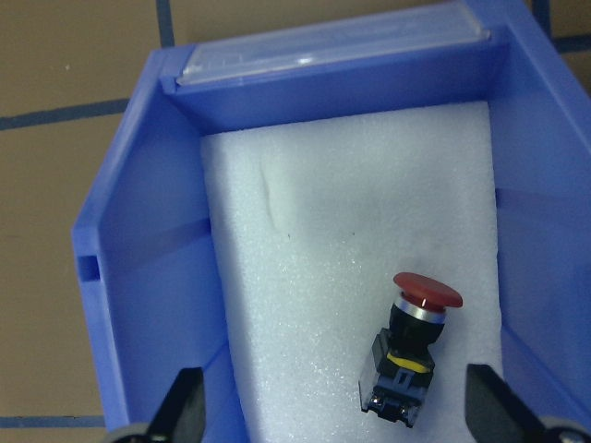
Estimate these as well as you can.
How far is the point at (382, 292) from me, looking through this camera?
27.4 centimeters

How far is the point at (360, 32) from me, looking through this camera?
21.3 centimeters

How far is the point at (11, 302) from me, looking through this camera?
34.7 centimeters

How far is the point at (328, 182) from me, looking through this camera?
26.8 centimeters

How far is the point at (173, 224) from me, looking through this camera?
23.4 centimeters

